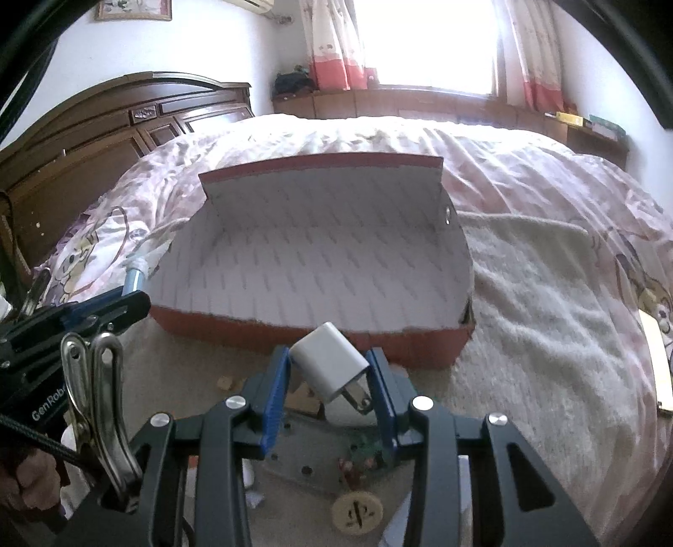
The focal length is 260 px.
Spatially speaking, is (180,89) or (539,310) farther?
(180,89)

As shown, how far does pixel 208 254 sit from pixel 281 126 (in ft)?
3.169

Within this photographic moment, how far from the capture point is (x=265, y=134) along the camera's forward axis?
816 millimetres

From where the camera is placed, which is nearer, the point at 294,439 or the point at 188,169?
the point at 294,439

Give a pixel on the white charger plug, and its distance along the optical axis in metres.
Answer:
[330,364], 0.107 metres

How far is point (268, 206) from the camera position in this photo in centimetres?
29.1

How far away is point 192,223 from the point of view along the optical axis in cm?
26.9

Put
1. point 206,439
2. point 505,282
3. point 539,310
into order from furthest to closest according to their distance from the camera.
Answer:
point 505,282
point 539,310
point 206,439

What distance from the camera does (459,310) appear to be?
6.59 inches

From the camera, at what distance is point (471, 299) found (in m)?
0.140

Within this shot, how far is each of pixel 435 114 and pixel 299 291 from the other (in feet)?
7.674

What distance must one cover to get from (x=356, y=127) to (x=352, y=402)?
62.1cm

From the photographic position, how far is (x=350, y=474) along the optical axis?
0.395ft

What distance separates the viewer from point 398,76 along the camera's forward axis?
1.907 m

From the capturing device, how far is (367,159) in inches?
8.72

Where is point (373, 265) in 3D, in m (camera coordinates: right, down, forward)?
(0.046, -0.022, 0.243)

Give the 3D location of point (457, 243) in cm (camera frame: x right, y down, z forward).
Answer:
(10.9, -3.6, 19.1)

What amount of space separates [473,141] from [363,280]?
0.461 metres

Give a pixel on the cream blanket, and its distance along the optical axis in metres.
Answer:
[526, 316], 0.179 metres
